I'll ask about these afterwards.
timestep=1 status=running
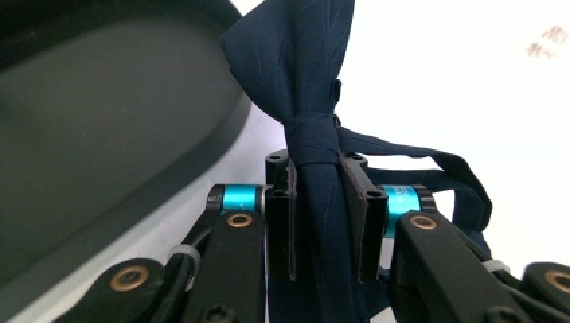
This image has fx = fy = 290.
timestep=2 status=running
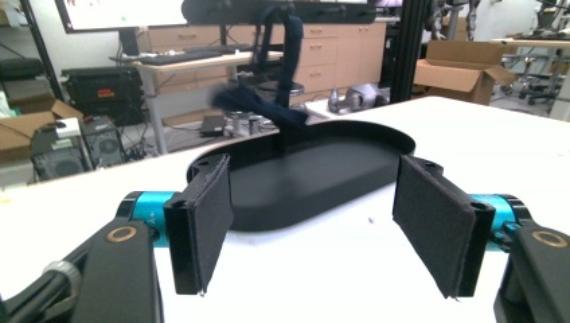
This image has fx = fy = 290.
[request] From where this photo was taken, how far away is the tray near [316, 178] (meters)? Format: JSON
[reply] {"answer_m": 0.357}
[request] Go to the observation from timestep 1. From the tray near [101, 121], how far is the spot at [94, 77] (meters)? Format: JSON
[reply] {"answer_m": 0.034}
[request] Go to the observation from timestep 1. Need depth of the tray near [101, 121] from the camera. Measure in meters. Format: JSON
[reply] {"answer_m": 0.170}
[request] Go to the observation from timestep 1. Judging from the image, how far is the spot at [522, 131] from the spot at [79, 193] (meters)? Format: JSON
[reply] {"answer_m": 0.268}
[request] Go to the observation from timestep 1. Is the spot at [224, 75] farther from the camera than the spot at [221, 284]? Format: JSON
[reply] {"answer": true}
